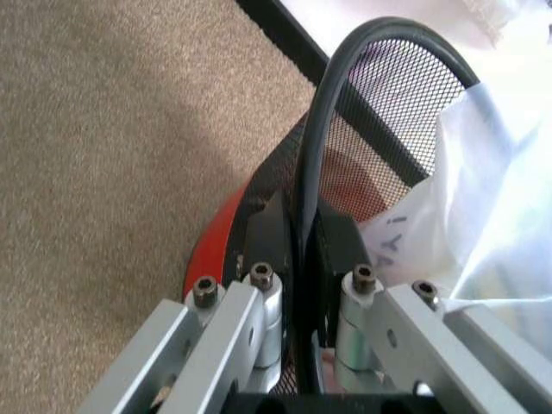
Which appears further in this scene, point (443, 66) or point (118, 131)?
point (118, 131)

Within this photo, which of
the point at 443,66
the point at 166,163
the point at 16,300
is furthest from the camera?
the point at 166,163

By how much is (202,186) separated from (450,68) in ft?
0.910

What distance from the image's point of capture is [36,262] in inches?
10.30

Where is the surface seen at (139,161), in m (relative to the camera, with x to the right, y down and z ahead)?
(-0.155, -0.043, 0.322)

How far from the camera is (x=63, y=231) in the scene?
0.276m

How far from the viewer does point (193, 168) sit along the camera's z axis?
0.357 m

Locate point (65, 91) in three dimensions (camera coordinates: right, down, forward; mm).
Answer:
(-218, -94, 292)

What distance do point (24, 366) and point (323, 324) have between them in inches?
11.45

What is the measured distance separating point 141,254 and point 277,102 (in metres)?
0.262

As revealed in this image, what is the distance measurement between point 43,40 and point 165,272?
0.720 feet

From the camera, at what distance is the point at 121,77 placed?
32.3 cm

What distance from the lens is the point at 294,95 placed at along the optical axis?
467 millimetres

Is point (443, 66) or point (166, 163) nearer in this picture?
point (443, 66)

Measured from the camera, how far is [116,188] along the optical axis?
1.005 feet

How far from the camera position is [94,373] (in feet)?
0.898

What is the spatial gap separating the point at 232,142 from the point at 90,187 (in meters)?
0.177

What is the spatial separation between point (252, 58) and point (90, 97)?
22.5 cm

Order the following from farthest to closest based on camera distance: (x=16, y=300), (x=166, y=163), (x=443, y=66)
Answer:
1. (x=166, y=163)
2. (x=16, y=300)
3. (x=443, y=66)

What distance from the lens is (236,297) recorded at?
0.080 metres

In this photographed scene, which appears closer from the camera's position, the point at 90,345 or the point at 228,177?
the point at 90,345

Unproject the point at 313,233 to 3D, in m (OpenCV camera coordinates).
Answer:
(0.016, 0.007, 0.115)

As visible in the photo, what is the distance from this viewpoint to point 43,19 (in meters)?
0.290
